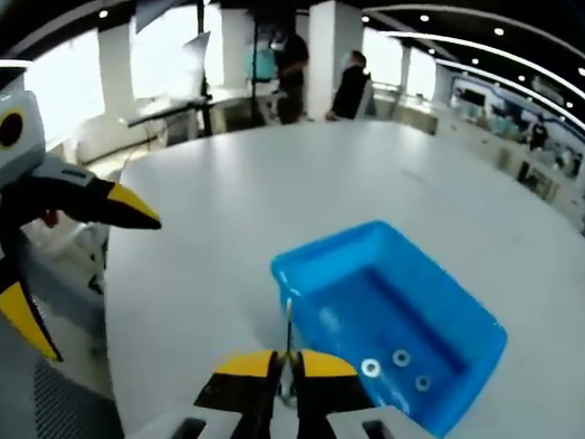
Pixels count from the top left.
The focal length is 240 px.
- distance camera to the spot at pixel (416, 364): 15 centimeters
- measured depth of the spot at pixel (140, 76): 267 centimeters
- real distance the spot at pixel (416, 364) to the spot at pixel (389, 113): 190 centimeters
- the spot at pixel (381, 308) vs the spot at pixel (354, 202) closest: the spot at pixel (381, 308)
- the spot at pixel (124, 258) range from camera: 24 centimeters
- farther from viewpoint the spot at pixel (190, 68) vs the spot at pixel (389, 113): the spot at pixel (389, 113)
- straight-line distance the spot at pixel (124, 258) to the spot at pixel (140, 76): 403 centimeters
- measured distance the spot at pixel (190, 68) to the spot at pixel (381, 308): 90 centimeters
